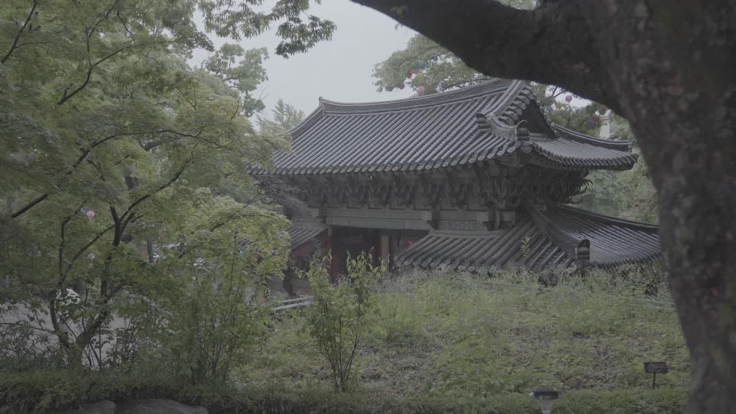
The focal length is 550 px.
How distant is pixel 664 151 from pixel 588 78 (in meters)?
0.76

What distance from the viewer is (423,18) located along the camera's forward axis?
302 centimetres

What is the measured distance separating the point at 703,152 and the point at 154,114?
4627 millimetres

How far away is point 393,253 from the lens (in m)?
13.8

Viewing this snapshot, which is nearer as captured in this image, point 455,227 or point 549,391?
point 549,391

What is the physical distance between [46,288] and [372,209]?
27.1ft

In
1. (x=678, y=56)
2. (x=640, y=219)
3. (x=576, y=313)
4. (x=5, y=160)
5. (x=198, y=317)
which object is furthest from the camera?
(x=640, y=219)

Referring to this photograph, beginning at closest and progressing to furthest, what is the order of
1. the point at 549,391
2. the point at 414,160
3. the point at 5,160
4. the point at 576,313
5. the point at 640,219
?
the point at 549,391
the point at 5,160
the point at 576,313
the point at 414,160
the point at 640,219

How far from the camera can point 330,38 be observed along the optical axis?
6.15 m

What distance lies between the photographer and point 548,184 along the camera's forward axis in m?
11.1

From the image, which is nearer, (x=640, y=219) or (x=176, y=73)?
(x=176, y=73)

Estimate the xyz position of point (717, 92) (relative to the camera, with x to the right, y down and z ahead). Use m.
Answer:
(1.25, -0.41, 1.98)

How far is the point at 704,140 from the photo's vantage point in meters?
1.99

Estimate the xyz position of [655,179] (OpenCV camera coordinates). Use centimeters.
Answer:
(112, -11, 215)

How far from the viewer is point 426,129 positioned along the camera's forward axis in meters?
12.4

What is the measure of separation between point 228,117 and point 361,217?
7239 millimetres

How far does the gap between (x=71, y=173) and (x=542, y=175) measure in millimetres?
8433

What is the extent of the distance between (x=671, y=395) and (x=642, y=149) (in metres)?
2.92

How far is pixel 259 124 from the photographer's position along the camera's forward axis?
25.1 ft

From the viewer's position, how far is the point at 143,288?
502 centimetres

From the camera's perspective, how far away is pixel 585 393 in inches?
173

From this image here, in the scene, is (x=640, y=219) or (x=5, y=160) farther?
(x=640, y=219)

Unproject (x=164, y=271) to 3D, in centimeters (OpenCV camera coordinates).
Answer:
(-185, 59, 502)
